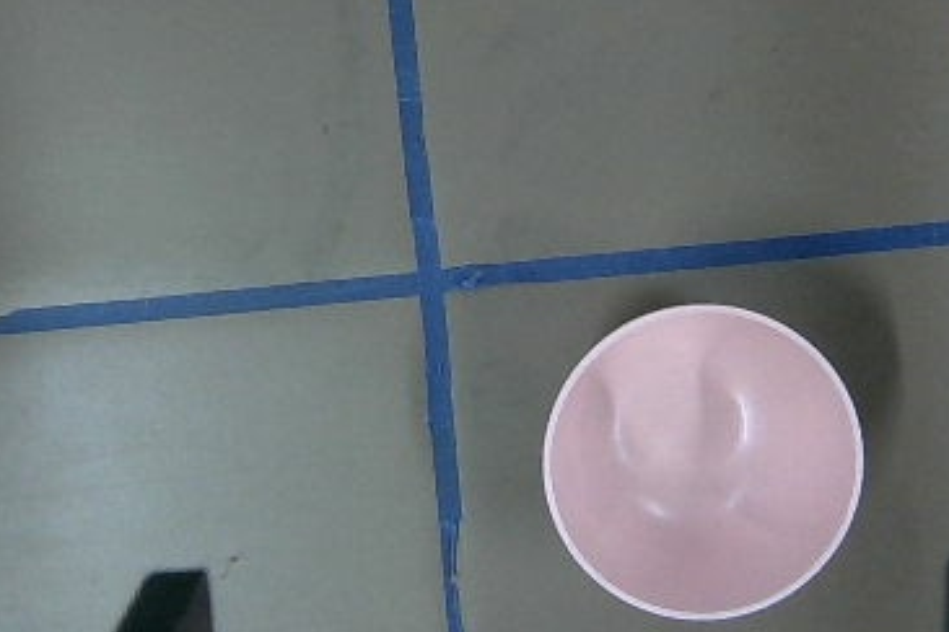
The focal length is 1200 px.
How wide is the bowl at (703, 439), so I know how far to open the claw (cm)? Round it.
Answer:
The span of the bowl at (703, 439) from edge to edge is 12 cm.
